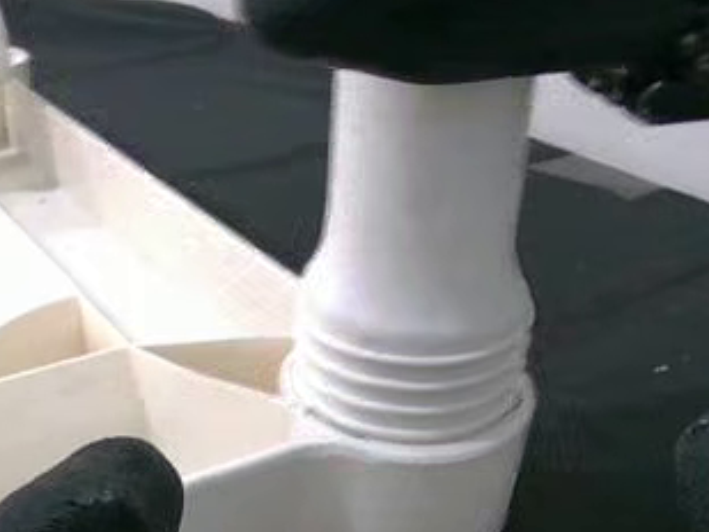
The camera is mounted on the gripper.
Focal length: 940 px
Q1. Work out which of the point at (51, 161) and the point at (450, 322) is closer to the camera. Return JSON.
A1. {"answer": "point at (450, 322)"}

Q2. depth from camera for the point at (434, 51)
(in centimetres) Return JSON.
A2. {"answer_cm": 14.0}

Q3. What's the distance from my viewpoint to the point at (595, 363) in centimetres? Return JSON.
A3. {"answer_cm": 32.8}

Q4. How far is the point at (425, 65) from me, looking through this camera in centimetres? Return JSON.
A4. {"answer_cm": 14.3}

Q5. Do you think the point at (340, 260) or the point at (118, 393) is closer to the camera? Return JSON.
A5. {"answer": "point at (340, 260)"}

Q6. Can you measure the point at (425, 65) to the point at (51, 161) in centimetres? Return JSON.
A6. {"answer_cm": 34.6}

